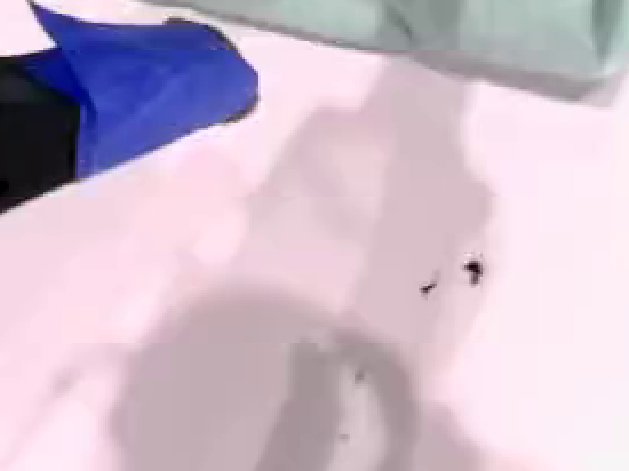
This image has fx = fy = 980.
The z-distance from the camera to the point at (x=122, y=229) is 16.6 centimetres.
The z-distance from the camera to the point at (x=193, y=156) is 15.8 centimetres.
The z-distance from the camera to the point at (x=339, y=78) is 14.4 centimetres.
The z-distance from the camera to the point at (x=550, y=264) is 12.8 centimetres.
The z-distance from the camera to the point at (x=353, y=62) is 14.3 centimetres.
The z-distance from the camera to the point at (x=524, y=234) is 13.0 centimetres.
